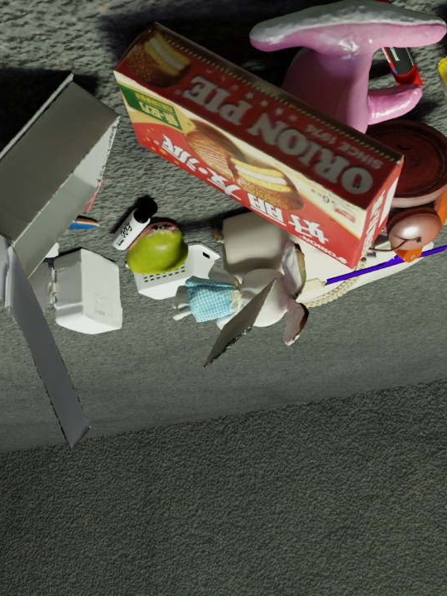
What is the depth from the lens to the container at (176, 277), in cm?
115.0
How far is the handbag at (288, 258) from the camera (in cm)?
107.0
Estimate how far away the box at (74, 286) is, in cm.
110.2
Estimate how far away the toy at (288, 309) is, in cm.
100.4
